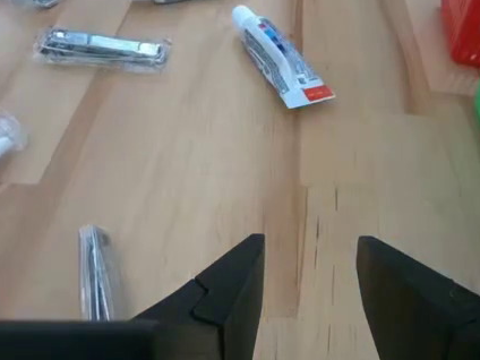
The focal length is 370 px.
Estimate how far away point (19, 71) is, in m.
0.24
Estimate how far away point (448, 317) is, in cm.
6.1
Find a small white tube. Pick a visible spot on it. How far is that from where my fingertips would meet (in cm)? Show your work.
Where the fingertips would meet: at (319, 248), depth ≈ 10.9 cm
Small white tube: at (300, 86), depth ≈ 23.5 cm
Ahead = object depth - fingertip depth = 23.5 - 10.9 = 12.6 cm
Right of the fingertips ≈ 0.0 cm
Down from the fingertips ≈ -8.2 cm
Total distance = sqrt(ahead^2 + right^2 + down^2) = sqrt(12.6^2 + 0.0^2 + (-8.2)^2) = 15.0 cm
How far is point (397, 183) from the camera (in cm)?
21.3
